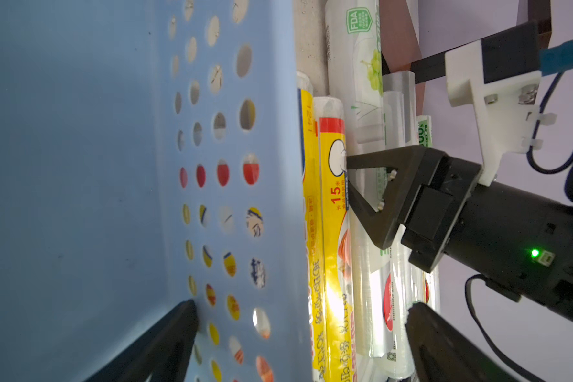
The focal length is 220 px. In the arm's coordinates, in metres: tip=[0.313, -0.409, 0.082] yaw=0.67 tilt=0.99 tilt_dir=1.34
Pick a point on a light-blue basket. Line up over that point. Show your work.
Light-blue basket: pixel (98, 267)
Spot straight below the gripper: (229, 283)
Offset right in the image ≈ -0.060 m
Offset up in the image ≈ 0.021 m
Image right, in the arm's axes = (cos(yaw), sin(yaw)) = (cos(0.67), sin(0.67)) = (0.784, 0.621)
Image up, in the arm's axes = (-sin(yaw), cos(yaw)) = (-0.621, 0.784)
Move = offset right × image right + offset up × image up = -0.060 × (0.784, 0.621) + 0.021 × (-0.621, 0.784) = (-0.060, -0.021) m
Target = tip + move = (0.313, -0.409) + (-0.060, -0.021) = (0.253, -0.430) m
Length of the move = √((-0.060)² + (-0.021)²) = 0.064 m
Lined up already (within 0.02 m)? 0.064 ≥ 0.02, so no
